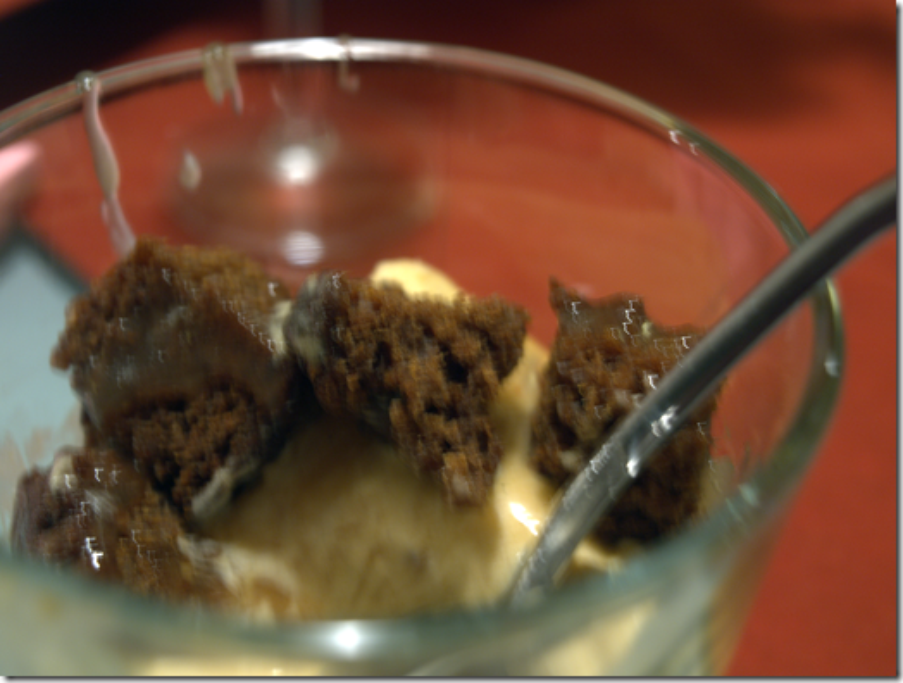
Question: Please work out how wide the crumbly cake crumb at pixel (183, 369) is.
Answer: 0.029m

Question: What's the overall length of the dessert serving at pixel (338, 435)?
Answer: 0.072m

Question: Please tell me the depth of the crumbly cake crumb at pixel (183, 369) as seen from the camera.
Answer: 0.134m

